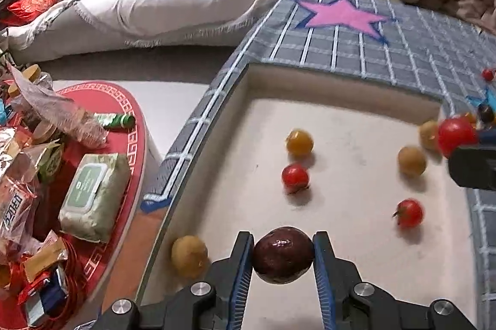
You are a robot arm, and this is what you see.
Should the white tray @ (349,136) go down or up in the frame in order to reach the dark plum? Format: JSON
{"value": "down"}
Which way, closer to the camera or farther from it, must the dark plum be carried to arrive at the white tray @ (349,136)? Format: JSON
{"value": "farther"}
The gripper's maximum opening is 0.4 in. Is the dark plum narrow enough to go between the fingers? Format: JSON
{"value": false}
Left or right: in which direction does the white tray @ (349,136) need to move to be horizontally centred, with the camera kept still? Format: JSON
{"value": "left"}
